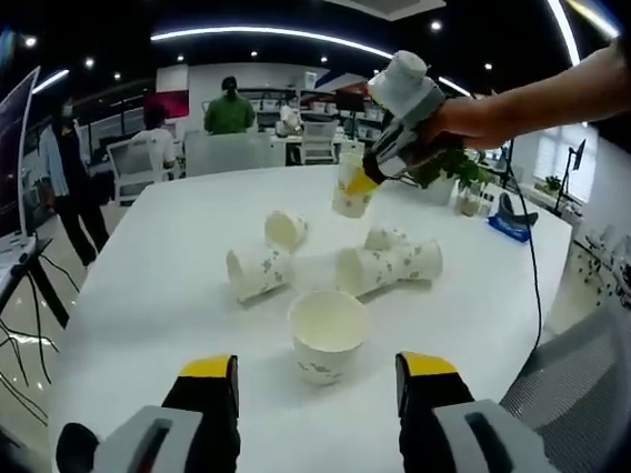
The spot at <253, 112> or the spot at <257, 221>, which one's closer?
Options: the spot at <257, 221> | the spot at <253, 112>
the spot at <257, 221>
The spot at <409, 364> — depth?
Options: 3.4 inches | 1.8 inches
3.4 inches
Please tell me the depth of the spot at <424, 329> as seen from the camera.
Options: 7.5 inches | 11.1 inches | 5.0 inches | 3.4 inches
11.1 inches
Q: distance between the spot at <409, 364> and the spot at <424, 329>?
Options: 16.8 inches | 5.2 inches | 9.3 inches
9.3 inches
Estimate the distance between the camera and the spot at <383, 363>.
Options: 9.4 inches | 20.1 inches
9.4 inches
how far is it the spot at <257, 221> to the spot at <383, 363>
Options: 134.8 inches | 17.1 inches | 34.0 inches | 67.7 inches
17.1 inches
